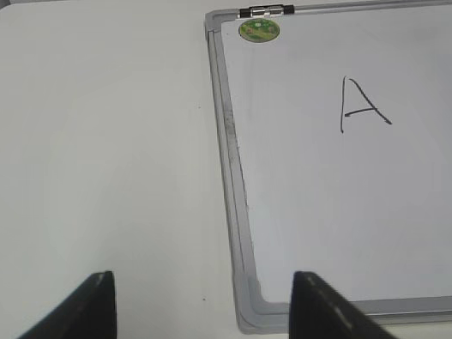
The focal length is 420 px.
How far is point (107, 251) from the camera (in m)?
0.388
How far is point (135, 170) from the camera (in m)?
0.445
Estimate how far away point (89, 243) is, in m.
0.394
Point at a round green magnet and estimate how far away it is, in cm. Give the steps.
Location: (260, 29)
Edges: (238, 30), (279, 30)
Size in the image = 279 - 238 = 41 px
Physical size ~ 5.4 cm
Depth = focal length * physical size / size in the image = 420 * 5.4 / 41 = 55.3 cm
